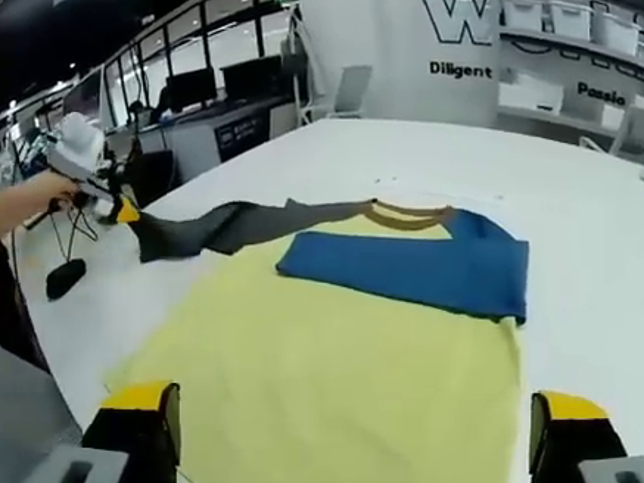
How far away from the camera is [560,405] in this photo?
7.1cm

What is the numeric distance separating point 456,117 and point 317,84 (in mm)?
1215

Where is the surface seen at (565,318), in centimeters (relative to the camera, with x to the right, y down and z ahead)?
(24.7, 7.8, 23.9)

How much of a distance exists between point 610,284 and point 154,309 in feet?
1.875

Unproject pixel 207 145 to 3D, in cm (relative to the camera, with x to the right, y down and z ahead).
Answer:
(-85.7, -71.3, 211.6)

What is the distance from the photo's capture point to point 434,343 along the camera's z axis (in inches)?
9.91

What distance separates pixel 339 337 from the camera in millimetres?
275

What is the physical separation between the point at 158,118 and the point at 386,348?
2.910 metres

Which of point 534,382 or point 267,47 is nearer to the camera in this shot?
point 534,382

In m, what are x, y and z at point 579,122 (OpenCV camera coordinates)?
(1.625, -0.788, 1.372)

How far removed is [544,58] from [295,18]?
2.080 meters

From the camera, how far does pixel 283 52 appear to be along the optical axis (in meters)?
2.350

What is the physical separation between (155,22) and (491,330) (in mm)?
5796

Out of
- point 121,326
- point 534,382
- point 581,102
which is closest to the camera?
point 534,382

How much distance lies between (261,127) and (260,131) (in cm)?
4.0

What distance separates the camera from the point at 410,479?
0.511ft

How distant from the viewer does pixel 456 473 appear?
0.151m

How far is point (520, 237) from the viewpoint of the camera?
36.7cm

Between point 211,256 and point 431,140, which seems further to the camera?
point 431,140

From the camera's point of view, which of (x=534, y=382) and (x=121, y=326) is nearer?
(x=534, y=382)

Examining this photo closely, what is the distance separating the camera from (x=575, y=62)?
154.1 cm

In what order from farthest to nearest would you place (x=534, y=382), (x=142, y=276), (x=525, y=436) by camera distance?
(x=142, y=276) → (x=534, y=382) → (x=525, y=436)

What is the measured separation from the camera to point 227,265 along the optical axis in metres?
0.394
